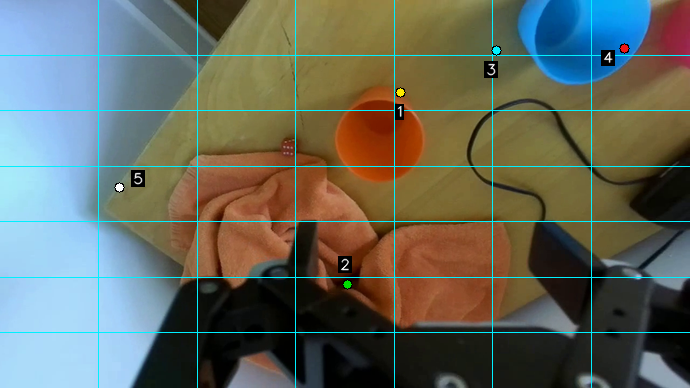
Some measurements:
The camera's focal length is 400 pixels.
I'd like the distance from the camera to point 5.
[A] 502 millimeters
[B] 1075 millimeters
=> [A] 502 millimeters
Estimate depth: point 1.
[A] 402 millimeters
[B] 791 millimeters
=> [A] 402 millimeters
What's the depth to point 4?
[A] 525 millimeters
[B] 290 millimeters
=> [B] 290 millimeters
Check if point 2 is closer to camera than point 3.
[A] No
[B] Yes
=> [A] No
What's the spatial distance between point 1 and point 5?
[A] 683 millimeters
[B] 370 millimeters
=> [B] 370 millimeters
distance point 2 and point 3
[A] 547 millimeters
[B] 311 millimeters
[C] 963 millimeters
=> [B] 311 millimeters
